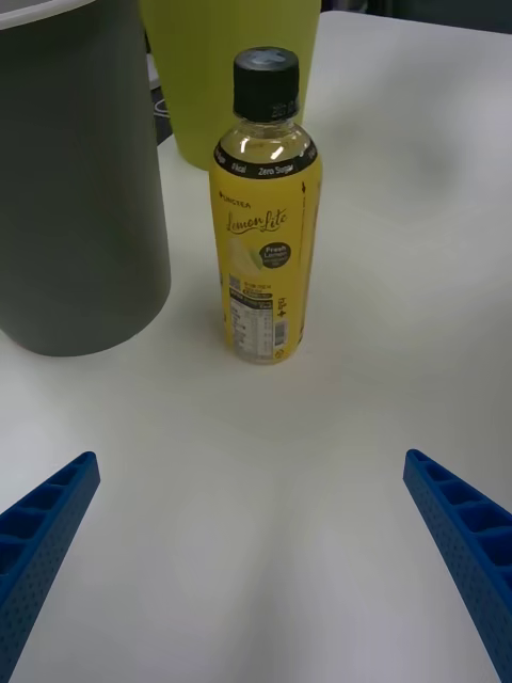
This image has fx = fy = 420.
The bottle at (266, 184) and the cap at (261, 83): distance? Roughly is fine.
43 mm
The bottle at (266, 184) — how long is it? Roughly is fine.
204 mm
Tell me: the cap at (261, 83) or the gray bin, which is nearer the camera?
The cap
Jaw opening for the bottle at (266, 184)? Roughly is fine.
59 mm
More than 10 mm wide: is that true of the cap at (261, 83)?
Yes
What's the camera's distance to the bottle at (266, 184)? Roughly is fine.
207 mm
